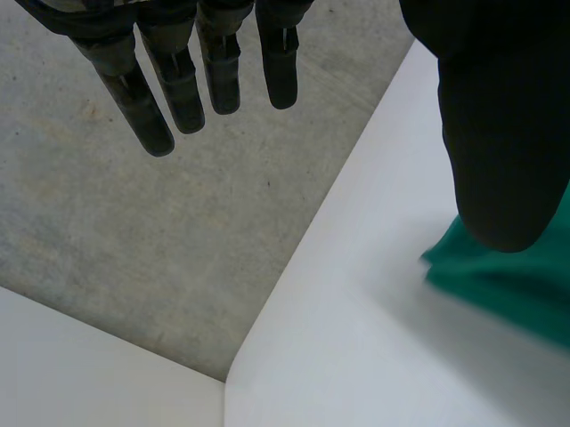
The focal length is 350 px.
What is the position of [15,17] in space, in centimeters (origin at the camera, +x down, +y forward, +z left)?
(-29.8, 51.9, 40.3)

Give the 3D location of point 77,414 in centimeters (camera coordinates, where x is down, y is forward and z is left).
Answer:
(23.7, 41.4, 24.9)

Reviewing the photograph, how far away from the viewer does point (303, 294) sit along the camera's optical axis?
483 millimetres

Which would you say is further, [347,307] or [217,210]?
[217,210]

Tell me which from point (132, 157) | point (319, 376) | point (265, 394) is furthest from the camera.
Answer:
point (132, 157)

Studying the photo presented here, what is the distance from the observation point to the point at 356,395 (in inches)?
10.35

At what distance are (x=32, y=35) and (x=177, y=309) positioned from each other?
0.488m

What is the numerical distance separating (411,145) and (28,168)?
0.579m

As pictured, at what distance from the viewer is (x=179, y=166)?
1.916 ft

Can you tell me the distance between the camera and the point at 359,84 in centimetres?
61.3

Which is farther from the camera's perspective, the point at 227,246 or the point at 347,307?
the point at 227,246

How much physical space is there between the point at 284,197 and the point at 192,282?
221 millimetres

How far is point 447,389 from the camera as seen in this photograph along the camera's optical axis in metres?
0.195

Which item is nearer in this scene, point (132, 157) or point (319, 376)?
point (319, 376)

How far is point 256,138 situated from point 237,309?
0.306 meters

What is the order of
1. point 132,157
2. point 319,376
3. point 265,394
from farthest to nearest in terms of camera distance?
point 132,157 → point 265,394 → point 319,376

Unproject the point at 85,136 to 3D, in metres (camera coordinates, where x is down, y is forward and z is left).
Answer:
(-0.128, 0.556, 0.321)

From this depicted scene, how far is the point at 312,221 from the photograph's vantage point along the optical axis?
2.040ft

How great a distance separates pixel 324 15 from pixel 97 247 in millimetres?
548

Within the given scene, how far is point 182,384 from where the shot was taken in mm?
565

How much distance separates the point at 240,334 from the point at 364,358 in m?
0.403

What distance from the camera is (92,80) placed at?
54.6 centimetres

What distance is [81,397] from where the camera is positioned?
44.0 centimetres
